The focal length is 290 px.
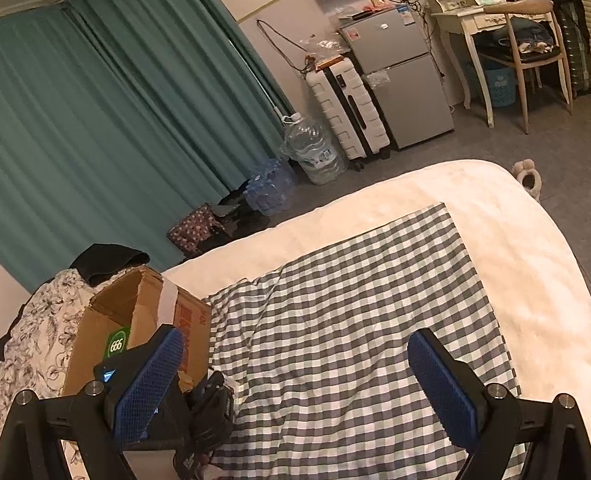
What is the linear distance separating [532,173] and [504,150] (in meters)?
0.43

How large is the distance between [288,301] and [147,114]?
81.73 inches

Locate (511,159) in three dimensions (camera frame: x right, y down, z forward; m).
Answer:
(1.066, -0.403, 1.086)

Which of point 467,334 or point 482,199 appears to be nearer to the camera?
point 467,334

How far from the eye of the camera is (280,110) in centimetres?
188.4

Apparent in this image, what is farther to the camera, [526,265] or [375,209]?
[375,209]

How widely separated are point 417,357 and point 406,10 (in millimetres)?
1607

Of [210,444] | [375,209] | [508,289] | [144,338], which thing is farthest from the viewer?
[375,209]

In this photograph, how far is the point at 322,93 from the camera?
138.2 centimetres

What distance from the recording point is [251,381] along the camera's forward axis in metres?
0.34

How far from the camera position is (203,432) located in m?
0.19

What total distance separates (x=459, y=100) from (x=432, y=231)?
1823 mm

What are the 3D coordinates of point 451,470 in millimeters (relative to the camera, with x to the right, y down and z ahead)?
(137, 202, 163)

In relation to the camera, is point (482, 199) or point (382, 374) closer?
point (382, 374)

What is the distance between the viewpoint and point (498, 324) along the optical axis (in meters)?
0.23

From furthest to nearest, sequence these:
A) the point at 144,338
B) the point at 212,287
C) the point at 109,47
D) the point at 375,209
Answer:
the point at 109,47, the point at 212,287, the point at 375,209, the point at 144,338

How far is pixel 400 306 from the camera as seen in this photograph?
1.015 ft

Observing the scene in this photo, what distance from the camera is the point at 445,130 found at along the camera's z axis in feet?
4.78

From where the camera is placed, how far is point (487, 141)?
4.100ft

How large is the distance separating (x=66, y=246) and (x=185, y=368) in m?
1.22

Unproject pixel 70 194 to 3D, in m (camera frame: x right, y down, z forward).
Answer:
(-1.173, -0.246, 1.150)

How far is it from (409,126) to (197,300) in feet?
4.93

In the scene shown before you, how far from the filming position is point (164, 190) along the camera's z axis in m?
1.86
